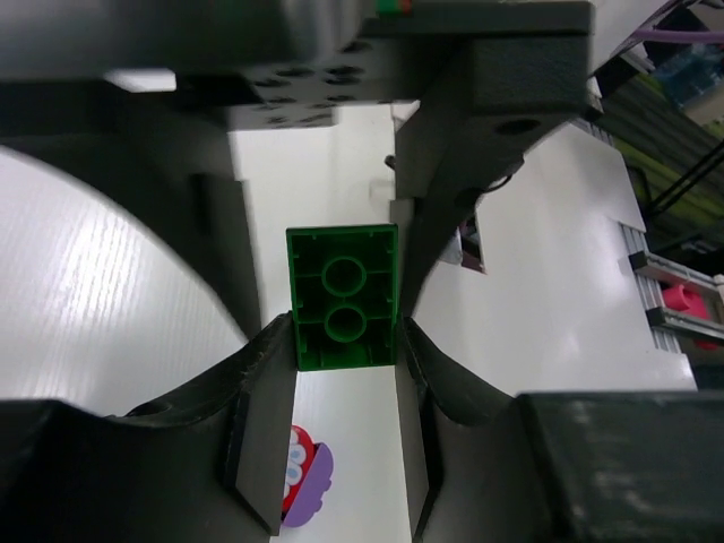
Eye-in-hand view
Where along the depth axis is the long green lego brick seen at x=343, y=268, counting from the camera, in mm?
Roughly 139 millimetres
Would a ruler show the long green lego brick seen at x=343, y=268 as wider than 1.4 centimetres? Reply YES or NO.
YES
